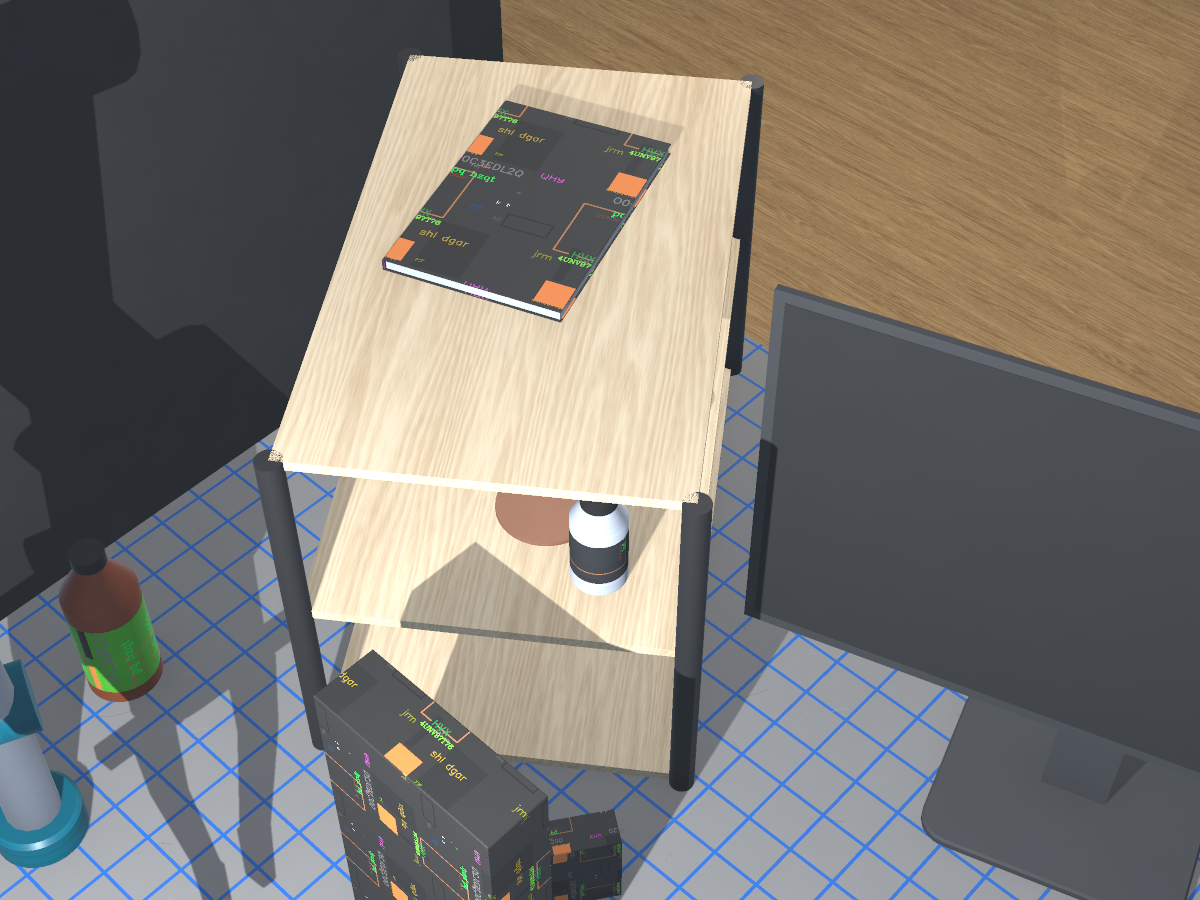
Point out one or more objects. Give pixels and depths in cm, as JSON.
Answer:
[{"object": "bottle", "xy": [598, 546], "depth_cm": 140.4}, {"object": "book", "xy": [529, 210], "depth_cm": 148.3}]

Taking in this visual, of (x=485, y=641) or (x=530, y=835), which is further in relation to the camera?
(x=485, y=641)

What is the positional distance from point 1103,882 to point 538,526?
0.543 m

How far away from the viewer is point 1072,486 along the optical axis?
4.170ft

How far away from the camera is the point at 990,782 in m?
1.534

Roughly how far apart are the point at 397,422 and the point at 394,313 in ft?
0.388

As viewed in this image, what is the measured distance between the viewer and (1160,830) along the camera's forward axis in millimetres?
1503

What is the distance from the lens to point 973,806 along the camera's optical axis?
1518mm

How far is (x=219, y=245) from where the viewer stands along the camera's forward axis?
1786 mm

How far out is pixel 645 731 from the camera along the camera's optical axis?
1571 millimetres

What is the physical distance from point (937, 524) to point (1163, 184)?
1.969 meters

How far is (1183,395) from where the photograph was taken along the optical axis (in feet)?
9.101

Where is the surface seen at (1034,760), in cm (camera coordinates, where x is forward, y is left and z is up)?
(154.9, -37.2, -26.6)

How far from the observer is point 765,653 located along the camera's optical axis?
163.8cm

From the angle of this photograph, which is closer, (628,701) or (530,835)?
(530,835)

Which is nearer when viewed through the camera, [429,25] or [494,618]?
[494,618]

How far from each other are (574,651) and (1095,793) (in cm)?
46.5

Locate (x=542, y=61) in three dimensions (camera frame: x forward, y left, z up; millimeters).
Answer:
(3366, 107, 723)
